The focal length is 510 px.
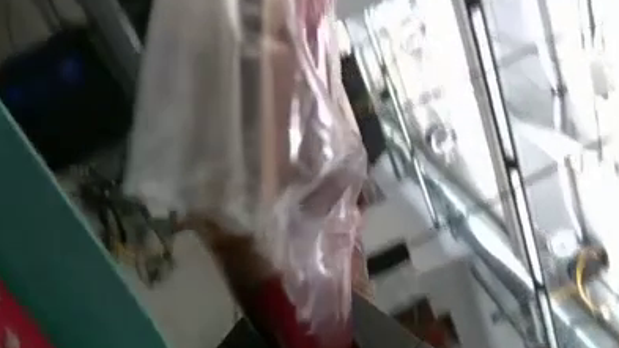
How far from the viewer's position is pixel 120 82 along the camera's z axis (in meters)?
2.093

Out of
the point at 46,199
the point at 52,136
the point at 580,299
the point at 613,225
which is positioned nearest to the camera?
the point at 46,199

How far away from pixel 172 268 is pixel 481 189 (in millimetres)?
2412

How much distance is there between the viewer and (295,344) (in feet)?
0.222

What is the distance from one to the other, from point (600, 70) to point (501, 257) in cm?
159.1

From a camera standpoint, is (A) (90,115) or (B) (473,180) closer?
(A) (90,115)

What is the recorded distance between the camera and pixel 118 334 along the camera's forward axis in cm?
24.8

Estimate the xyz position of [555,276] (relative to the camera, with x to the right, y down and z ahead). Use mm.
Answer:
(1776, 754, 3868)

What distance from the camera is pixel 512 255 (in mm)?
4079

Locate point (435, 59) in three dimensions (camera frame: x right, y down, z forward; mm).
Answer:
(886, -815, 3854)

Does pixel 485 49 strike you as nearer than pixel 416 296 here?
Yes

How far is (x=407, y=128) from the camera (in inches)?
158.48

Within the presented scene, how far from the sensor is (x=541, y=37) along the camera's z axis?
3386 millimetres

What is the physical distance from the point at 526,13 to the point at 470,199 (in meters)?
1.384

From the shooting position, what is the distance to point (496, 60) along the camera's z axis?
11.798ft

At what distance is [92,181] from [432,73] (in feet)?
8.381

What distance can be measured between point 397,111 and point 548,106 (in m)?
1.000

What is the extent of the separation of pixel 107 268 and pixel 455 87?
12.707ft

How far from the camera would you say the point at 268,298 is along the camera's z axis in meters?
0.066

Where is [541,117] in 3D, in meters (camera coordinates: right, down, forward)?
(1.519, -0.366, 3.601)

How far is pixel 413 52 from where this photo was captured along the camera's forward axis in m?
3.858

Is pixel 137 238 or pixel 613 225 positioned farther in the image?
pixel 613 225

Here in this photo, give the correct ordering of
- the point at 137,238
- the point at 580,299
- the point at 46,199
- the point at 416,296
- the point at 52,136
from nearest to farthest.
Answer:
the point at 46,199 → the point at 52,136 → the point at 137,238 → the point at 580,299 → the point at 416,296
